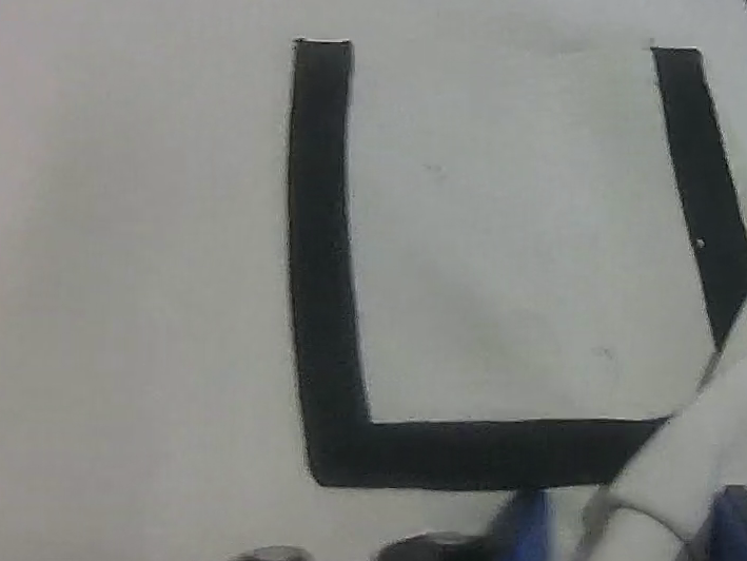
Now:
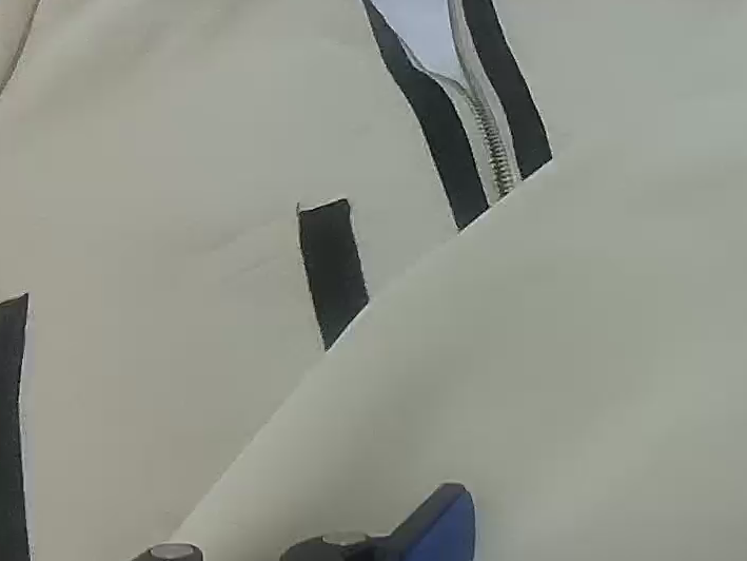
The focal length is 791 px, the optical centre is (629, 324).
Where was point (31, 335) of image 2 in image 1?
[357, 90]
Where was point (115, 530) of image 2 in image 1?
[467, 319]
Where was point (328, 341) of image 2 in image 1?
[680, 187]
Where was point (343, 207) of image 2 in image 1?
[696, 57]
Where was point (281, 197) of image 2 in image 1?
[632, 26]
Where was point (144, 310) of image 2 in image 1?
[503, 99]
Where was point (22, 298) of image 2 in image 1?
[342, 46]
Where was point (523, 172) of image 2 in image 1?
out of view
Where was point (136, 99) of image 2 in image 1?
out of view
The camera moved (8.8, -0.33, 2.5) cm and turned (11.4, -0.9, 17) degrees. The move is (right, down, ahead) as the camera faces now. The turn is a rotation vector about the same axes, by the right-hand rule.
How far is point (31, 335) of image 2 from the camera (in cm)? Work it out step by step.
Match in image 1: (357, 90)
Lens distortion: too large to triangulate
Depth ≈ 16.8 cm
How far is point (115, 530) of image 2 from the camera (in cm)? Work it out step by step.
Match in image 1: (467, 319)
Lens distortion: too large to triangulate
Depth ≈ 14.5 cm
